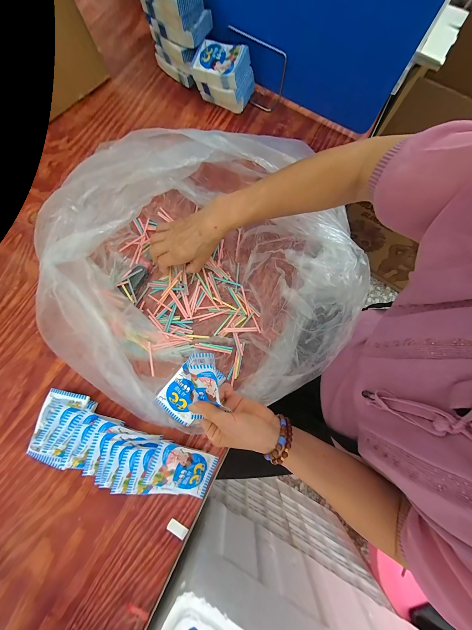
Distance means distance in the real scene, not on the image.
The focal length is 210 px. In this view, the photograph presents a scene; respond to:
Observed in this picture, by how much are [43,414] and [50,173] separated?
1.643 feet

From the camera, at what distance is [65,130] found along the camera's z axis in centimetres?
48.2

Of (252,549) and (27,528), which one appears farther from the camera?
(252,549)

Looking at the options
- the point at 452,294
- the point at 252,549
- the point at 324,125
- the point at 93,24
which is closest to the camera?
the point at 452,294

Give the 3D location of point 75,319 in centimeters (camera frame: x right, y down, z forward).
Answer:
(-24.6, 0.6, 32.3)

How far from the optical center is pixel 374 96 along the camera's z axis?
698mm

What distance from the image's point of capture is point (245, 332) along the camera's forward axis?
0.394 metres

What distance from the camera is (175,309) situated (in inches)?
15.82

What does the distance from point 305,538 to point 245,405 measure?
2.112 ft

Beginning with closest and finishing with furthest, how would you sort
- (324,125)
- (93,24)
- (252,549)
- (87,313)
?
(87,313)
(252,549)
(324,125)
(93,24)

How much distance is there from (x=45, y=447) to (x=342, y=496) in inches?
16.99

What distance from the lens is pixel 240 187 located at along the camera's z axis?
41.4 cm

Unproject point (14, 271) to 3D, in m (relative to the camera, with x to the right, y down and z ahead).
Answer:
(-0.441, -0.086, 0.419)

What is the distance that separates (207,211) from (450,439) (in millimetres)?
373

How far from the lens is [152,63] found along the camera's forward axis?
1.698 ft

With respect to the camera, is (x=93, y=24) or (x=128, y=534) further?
(x=93, y=24)

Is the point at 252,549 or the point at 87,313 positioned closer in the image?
the point at 87,313

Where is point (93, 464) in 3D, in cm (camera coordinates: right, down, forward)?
(-21.7, 22.7, 32.1)

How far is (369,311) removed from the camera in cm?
43.3

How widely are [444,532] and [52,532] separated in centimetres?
52.6

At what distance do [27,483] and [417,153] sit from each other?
27.89 inches

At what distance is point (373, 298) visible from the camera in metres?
1.043

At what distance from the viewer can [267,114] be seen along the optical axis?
48.7 centimetres
